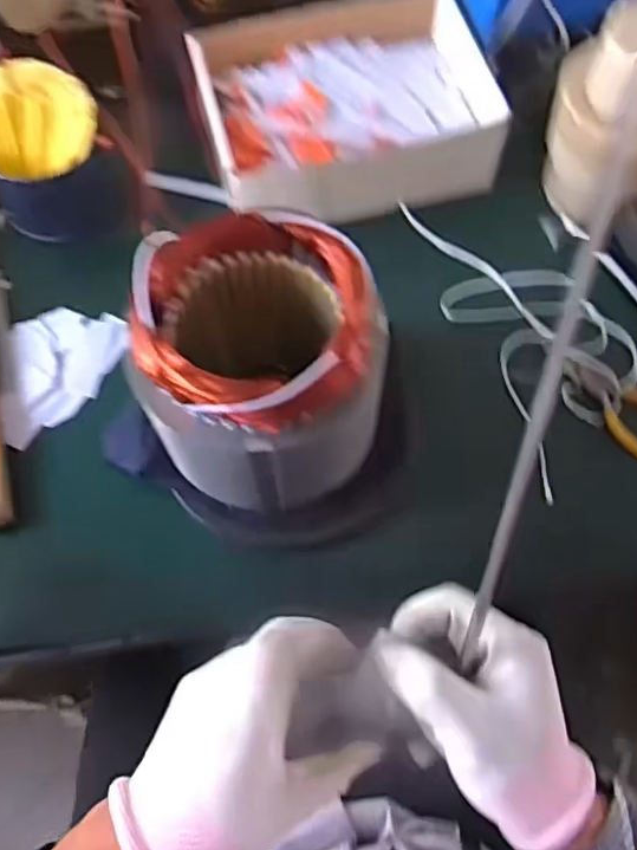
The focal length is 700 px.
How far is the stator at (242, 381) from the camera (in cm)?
44.7
